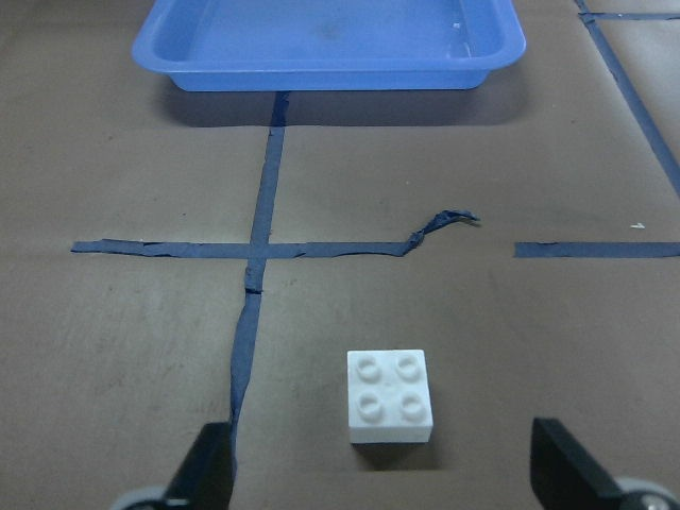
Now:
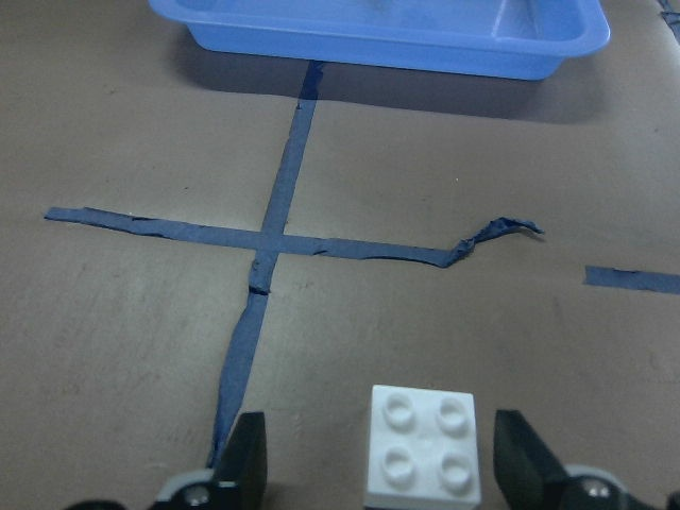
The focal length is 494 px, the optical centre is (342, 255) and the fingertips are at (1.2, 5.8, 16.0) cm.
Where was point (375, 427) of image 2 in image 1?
[351, 381]
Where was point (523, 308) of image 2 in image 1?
[465, 282]
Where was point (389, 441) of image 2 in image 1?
[362, 389]
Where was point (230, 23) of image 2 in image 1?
[205, 70]
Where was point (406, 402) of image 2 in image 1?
[372, 360]
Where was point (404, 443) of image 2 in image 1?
[373, 390]
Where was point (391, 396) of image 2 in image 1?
[361, 358]
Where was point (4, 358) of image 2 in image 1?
[58, 365]
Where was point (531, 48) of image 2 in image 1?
[460, 65]
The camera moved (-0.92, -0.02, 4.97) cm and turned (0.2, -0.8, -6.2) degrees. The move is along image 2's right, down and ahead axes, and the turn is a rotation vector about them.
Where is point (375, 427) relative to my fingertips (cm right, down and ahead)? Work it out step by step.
Match in image 1: (351, 381)
Lens distortion: small
Without the rotation = (351, 381) rotated by (-0.2, 0.8, 6.2) degrees = (344, 383)
Parallax in y = 383 - 427 = -44 px
Pixels from centre = 383 - 255 = 128 px
Depth = (focal length * move down - pixels from centre * move ahead) / parallax = (494 * (-0.02) - 128 * 4.97) / (-44) = (-9.88 - 636.16) / (-44) = -646.04 / (-44) = 14.7 cm
Right of the camera = (x - centre x) * depth / focal length = (375 - 342) * 14.7 / 494 = 1.0 cm
Down from the camera = (y - centre y) * depth / focal length = (427 - 255) * 14.7 / 494 = 5.1 cm
Offset = (right, down, depth) - fingertips = (1.0, 5.1, 14.7) - (1.2, 5.8, 16.0) = (-0.2, -0.7, -1.3) cm
Between the fingers? yes
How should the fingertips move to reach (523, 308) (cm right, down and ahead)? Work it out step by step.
Match in image 1: (465, 282)
Lens distortion: small
Without the rotation = (465, 282) rotated by (-0.2, 0.8, 6.2) degrees = (469, 297)
Parallax in x = 469 - 523 = -54 px
Pixels from centre = 469 - 342 = 127 px
Depth = (focal length * move right - pixels from centre * move ahead) / parallax = (494 * (-0.92) - 127 * 4.97) / (-54) = (-454.48 - 631.19) / (-54) = -1085.67 / (-54) = 20.1 cm
Right of the camera = (x - centre x) * depth / focal length = (523 - 342) * 20.1 / 494 = 7.4 cm
Down from the camera = (y - centre y) * depth / focal length = (308 - 255) * 20.1 / 494 = 2.2 cm
Offset = (right, down, depth) - fingertips = (7.4, 2.2, 20.1) - (1.2, 5.8, 16.0) = (6.2, -3.6, 4.1) cm
Between the fingers? no
